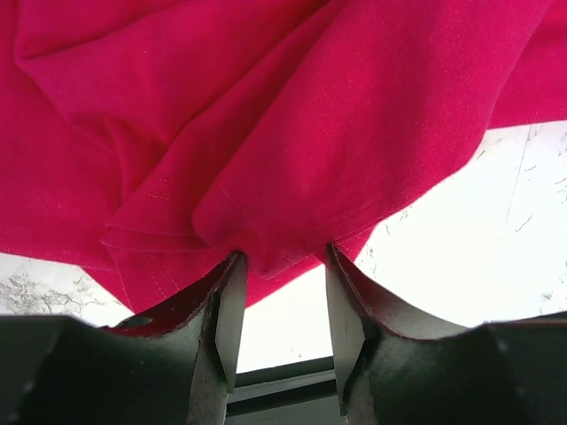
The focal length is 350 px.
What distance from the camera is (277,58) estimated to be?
12.2cm

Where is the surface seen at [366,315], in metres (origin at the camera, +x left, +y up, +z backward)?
(-0.017, -0.023, -0.078)

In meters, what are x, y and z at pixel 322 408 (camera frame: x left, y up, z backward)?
(-0.024, -0.133, -0.235)

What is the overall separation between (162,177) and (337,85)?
0.073 metres

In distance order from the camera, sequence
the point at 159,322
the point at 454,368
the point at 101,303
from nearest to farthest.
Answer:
1. the point at 454,368
2. the point at 159,322
3. the point at 101,303

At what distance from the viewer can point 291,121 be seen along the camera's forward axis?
0.117 metres

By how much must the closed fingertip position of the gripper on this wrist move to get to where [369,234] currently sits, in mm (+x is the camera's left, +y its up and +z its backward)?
(-42, 9, -21)

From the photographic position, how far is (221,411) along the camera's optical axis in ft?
0.309

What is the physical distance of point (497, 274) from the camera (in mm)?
218

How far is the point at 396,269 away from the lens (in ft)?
0.654

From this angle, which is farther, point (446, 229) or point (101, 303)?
point (446, 229)

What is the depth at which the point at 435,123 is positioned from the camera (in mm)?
115

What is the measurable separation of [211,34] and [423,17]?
71 mm

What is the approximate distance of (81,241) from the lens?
14.1 cm

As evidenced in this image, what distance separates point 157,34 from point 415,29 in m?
0.085

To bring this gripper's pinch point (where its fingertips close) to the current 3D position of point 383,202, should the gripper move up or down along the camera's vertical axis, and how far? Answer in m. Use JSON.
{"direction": "up", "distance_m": 0.023}

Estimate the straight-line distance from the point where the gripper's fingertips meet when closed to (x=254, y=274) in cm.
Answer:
1.8

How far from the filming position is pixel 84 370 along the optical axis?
0.123 feet

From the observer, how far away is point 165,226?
0.138 m

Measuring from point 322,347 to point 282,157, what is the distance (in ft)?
0.459

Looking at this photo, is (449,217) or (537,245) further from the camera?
(537,245)

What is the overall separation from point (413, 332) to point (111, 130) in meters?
0.119

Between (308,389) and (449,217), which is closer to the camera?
(449,217)

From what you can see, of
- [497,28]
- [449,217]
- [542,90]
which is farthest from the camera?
[449,217]

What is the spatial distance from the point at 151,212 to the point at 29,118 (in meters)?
0.053

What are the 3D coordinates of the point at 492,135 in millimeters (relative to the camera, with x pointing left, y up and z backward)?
(-104, 40, -176)

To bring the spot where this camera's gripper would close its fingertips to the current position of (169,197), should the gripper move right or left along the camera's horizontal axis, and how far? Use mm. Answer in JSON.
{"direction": "left", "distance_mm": 45}
